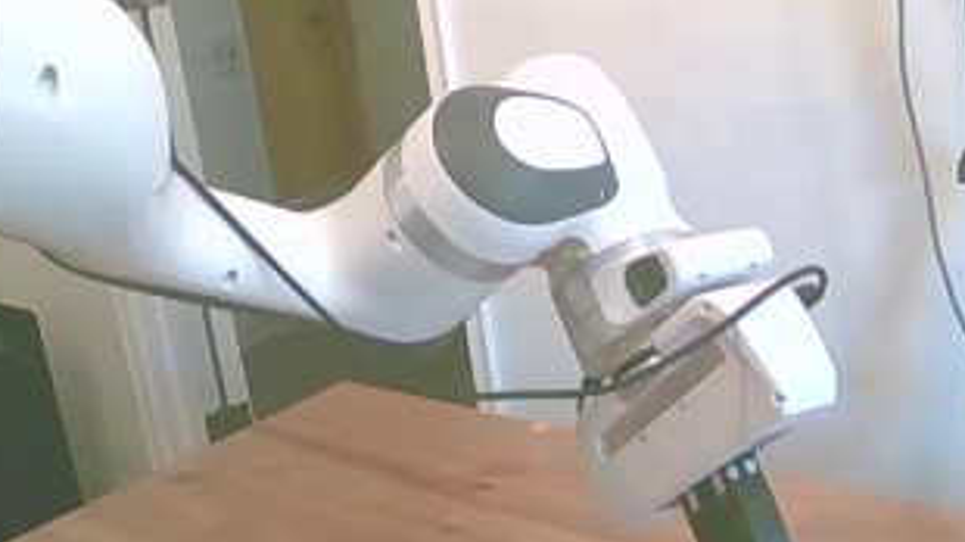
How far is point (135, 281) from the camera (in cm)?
59.1
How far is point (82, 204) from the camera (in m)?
0.494
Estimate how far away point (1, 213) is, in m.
0.481
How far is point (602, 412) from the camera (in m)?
0.696
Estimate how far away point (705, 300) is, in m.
0.586
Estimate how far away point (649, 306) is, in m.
0.614
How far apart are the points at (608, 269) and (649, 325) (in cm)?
3.8
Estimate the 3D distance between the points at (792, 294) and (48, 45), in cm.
35.2
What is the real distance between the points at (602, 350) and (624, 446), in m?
0.068
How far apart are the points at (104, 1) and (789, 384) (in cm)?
34.2
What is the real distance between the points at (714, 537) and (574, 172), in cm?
20.2
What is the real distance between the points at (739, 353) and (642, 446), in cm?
11.1
